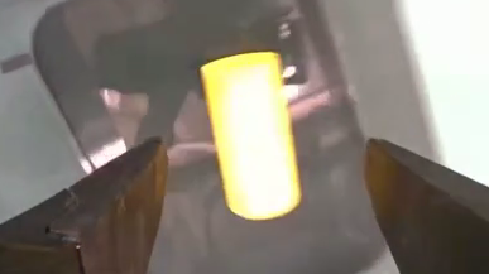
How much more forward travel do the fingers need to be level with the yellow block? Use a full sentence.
The gripper's remaining advance to be level with the yellow block is 1.6 in.
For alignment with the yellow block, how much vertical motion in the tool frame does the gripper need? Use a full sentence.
Looking through the wrist camera, the vertical separation between the gripper's forward line and the yellow block is 0.3 in up.
